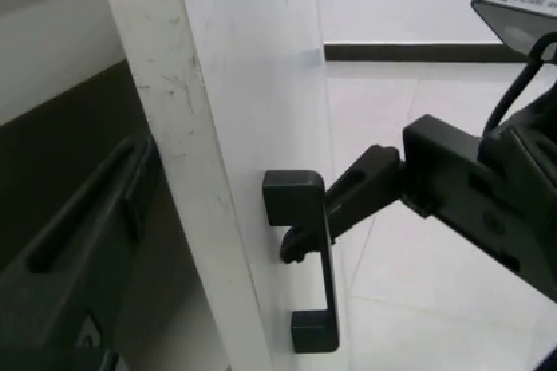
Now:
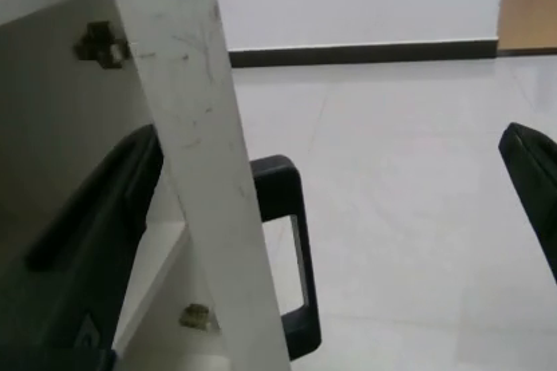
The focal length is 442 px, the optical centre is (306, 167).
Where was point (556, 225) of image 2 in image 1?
on the gripper
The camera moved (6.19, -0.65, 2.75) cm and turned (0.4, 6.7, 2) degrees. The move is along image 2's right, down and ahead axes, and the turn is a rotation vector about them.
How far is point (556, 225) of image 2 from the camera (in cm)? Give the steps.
In image 1: it moves with the camera, so can't triangulate
Estimated depth: about 8.9 cm
